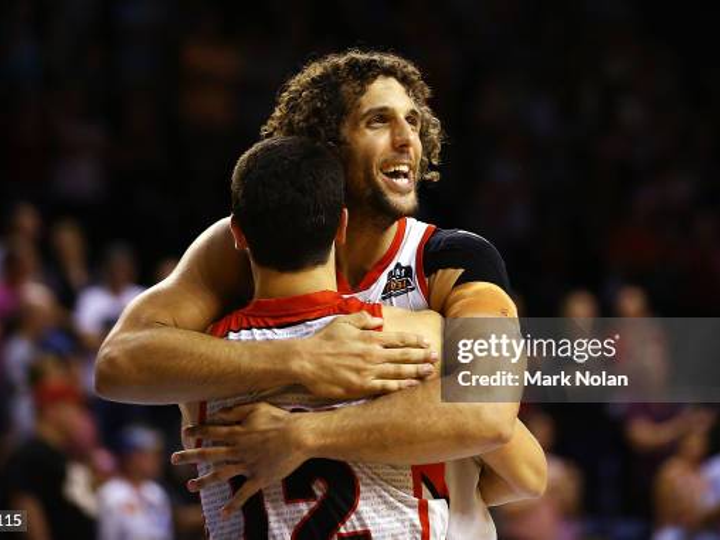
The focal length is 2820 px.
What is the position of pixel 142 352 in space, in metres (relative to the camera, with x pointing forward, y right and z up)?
(7.22, -0.56, -0.21)

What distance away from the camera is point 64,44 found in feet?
76.9

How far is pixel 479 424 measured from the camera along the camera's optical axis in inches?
266

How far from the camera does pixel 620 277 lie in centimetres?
2304

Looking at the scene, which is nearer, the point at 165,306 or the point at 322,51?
the point at 165,306

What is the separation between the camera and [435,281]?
7.75 metres

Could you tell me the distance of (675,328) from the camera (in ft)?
62.4

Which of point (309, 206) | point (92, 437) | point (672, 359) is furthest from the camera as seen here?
point (92, 437)

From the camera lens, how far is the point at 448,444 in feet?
22.0

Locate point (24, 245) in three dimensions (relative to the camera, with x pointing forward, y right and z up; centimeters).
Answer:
(1889, -225, 16)

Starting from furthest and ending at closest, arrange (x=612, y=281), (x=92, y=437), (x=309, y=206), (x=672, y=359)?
(x=612, y=281)
(x=92, y=437)
(x=672, y=359)
(x=309, y=206)

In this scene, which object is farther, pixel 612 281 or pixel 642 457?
pixel 612 281

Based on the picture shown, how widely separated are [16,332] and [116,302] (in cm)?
125

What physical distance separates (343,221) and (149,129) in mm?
16158

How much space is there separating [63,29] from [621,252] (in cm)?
505

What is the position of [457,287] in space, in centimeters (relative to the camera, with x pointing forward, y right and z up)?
(756, 26, -5)

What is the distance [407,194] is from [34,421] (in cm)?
888

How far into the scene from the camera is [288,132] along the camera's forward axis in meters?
8.90

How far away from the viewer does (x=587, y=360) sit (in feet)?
31.4

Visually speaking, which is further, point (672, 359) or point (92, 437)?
point (92, 437)

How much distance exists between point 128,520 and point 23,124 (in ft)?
18.5

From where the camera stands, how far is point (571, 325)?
413 inches

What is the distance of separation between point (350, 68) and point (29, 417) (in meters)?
9.10
